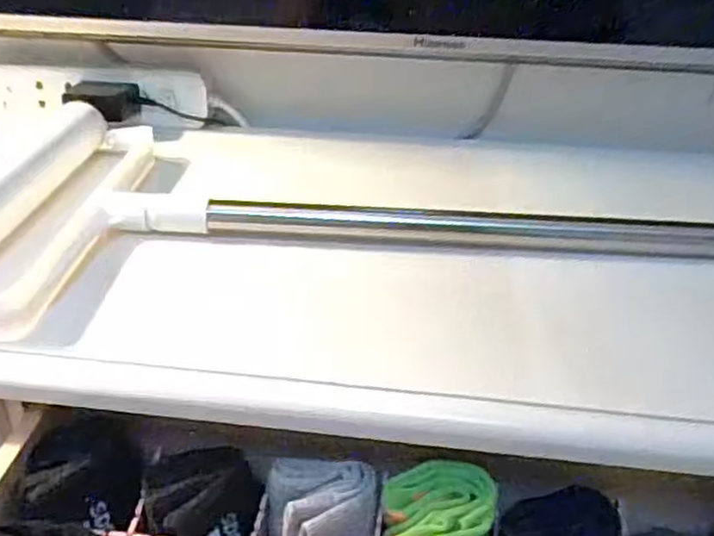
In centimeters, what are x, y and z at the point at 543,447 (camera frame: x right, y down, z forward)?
(9.4, 9.1, 35.4)

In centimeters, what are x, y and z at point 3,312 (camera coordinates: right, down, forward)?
(-18.2, 2.3, 34.8)

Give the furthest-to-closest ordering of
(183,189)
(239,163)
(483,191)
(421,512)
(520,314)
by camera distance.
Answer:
(483,191) > (239,163) > (183,189) > (520,314) > (421,512)

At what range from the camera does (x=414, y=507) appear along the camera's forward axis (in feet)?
1.165

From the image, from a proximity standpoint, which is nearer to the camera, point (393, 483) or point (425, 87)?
point (393, 483)

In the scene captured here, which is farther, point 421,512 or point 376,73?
point 376,73

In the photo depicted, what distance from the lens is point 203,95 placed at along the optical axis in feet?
2.020

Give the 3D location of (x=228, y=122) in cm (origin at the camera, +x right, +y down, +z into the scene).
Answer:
(-12.0, -13.5, 63.8)

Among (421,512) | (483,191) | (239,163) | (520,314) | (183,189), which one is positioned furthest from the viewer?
(483,191)

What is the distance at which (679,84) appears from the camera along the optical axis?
24.11 inches

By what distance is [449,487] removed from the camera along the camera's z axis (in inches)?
14.11

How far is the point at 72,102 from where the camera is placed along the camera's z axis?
560mm

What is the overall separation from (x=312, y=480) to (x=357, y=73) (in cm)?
42.9

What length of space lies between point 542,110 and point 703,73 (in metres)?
0.133

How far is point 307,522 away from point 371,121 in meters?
0.441

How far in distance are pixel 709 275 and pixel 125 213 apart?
0.388 metres

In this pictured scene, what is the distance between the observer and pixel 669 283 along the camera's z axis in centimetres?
47.6

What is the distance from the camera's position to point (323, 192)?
579mm

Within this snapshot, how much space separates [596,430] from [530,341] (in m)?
0.060

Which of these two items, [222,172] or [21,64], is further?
[21,64]

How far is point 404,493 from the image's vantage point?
1.177 feet

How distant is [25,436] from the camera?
36.9 centimetres

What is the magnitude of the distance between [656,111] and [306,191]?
321mm
